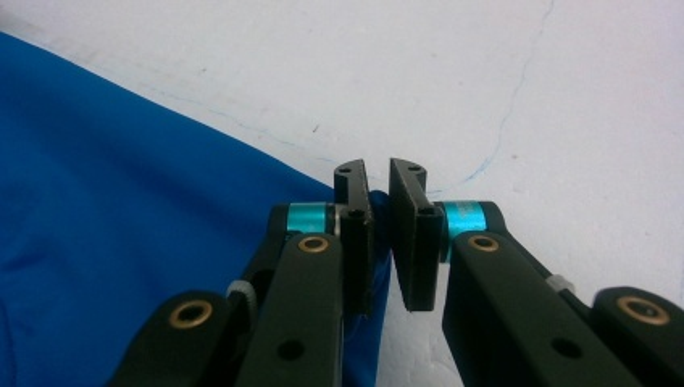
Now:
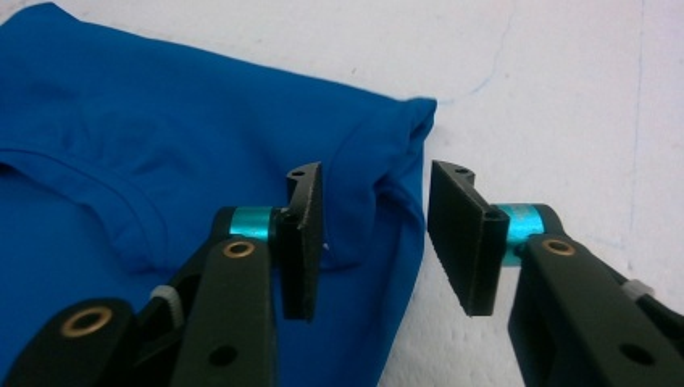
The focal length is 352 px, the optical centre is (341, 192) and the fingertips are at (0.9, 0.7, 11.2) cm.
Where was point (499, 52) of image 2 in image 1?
[507, 119]
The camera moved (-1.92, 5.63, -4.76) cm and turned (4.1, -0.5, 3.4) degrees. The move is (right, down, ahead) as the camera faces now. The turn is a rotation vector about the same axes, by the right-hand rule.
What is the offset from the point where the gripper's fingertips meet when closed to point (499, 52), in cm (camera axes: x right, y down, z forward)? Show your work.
Match in image 1: (507, 119)
Lens distortion: small
With the camera's turn undone = (507, 119) rotated by (-4.1, 0.5, -3.4) degrees = (505, 135)
Parallax in y = 135 - 52 = 83 px
Pixels from centre = 135 - 192 = -57 px
Depth = (focal length * move down - pixels from centre * move ahead) / parallax = (352 * 5.63 - (-57) * (-4.76)) / 83 = (1981.76 - 271.32) / 83 = 1710.44 / 83 = 20.6 cm
Right of the camera = (x - centre x) * depth / focal length = (499 - 341) * 20.6 / 352 = 9.2 cm
Down from the camera = (y - centre y) * depth / focal length = (52 - 192) * 20.6 / 352 = -8.2 cm
Offset = (right, down, depth) - fingertips = (9.2, -8.2, 20.6) - (0.9, 0.7, 11.2) = (8.3, -8.9, 9.4) cm
Between the fingers? no
